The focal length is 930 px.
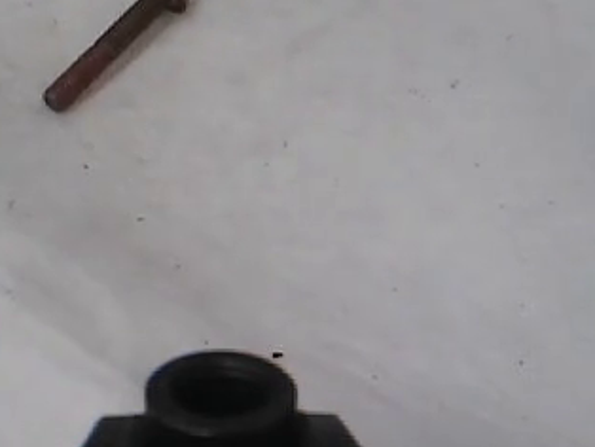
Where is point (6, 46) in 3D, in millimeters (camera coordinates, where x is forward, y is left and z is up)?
(346, 110, 67)

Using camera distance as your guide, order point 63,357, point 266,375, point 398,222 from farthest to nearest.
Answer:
point 398,222
point 63,357
point 266,375

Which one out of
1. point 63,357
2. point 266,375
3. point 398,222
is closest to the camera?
point 266,375

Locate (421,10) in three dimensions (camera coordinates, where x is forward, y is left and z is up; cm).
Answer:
(37.3, -4.8, 8.3)

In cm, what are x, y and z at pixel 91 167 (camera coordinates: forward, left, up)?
(32.5, 7.3, 2.0)

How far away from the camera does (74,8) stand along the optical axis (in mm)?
358

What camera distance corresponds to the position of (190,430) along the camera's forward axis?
10.1cm

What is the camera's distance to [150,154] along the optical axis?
0.330 meters

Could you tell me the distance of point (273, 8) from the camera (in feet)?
1.204

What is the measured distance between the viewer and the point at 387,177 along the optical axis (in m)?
0.335

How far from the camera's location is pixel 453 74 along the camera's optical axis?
0.359 metres

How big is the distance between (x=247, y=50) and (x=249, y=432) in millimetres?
270

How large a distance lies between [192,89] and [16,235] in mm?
85

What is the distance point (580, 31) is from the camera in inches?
14.76

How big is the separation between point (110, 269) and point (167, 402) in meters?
0.205

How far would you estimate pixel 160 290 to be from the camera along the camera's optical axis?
30.5 cm

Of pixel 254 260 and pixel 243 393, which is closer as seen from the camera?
pixel 243 393

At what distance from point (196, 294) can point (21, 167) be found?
7.9 centimetres

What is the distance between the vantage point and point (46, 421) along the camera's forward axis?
11.08 inches

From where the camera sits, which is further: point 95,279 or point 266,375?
point 95,279

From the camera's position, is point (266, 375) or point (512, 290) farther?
point (512, 290)

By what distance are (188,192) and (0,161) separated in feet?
0.222
